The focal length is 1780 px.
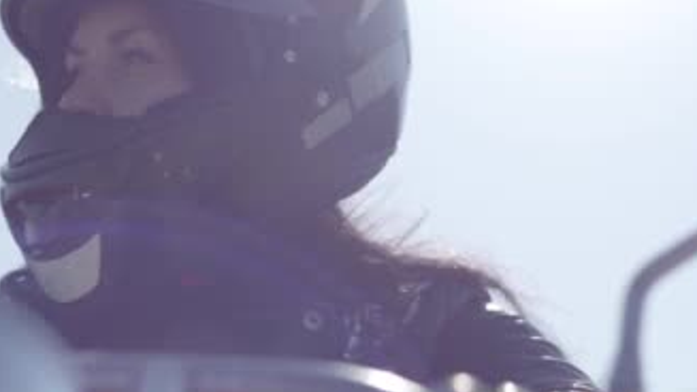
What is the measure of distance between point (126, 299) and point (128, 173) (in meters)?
0.22

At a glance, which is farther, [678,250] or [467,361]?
[467,361]

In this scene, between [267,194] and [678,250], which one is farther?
[267,194]

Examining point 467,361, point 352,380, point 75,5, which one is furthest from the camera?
point 75,5

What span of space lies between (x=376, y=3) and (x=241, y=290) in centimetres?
95

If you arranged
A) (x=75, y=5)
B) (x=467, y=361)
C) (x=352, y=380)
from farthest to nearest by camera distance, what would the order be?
(x=75, y=5) > (x=467, y=361) > (x=352, y=380)

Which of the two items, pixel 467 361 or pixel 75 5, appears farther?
pixel 75 5

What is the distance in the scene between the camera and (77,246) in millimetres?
2868

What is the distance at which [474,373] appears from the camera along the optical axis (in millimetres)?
2723

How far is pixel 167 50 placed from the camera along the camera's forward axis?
318 cm

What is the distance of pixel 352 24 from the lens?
138 inches

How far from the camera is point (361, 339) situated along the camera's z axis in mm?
2719

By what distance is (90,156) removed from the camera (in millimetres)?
2923

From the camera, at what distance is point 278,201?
3.18 meters

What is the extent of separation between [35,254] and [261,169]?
44cm

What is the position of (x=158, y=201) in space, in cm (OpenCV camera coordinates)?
(-32, 1, 296)

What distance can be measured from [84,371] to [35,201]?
5.85 ft

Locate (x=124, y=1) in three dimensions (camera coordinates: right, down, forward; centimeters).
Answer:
(-41, -36, 329)

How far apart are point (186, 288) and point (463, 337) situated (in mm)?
451

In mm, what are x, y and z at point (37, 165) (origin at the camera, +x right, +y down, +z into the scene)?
(-515, -51, 2945)

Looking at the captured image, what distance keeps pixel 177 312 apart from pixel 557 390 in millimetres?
632

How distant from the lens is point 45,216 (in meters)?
2.94

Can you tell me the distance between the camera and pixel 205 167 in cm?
304
